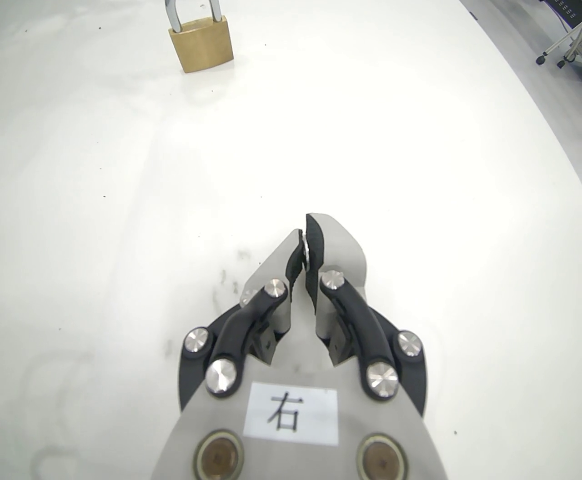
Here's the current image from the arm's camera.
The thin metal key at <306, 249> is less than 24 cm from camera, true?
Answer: yes
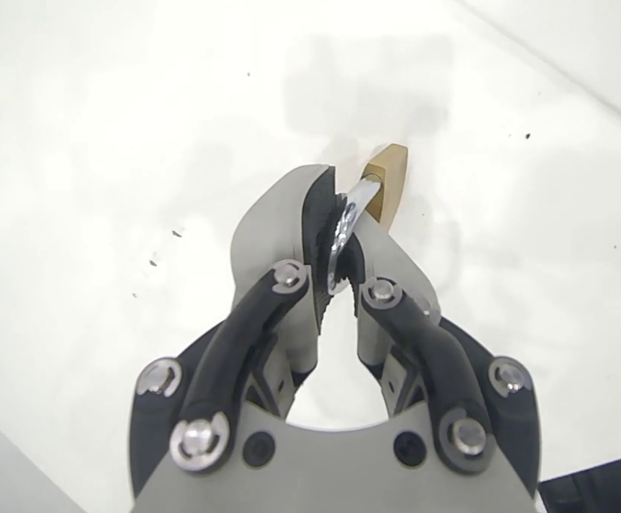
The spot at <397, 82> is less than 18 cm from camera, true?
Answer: yes
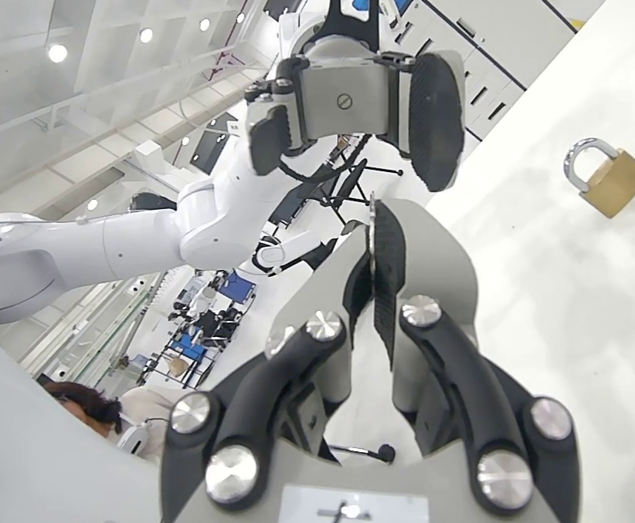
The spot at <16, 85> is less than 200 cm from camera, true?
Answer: no
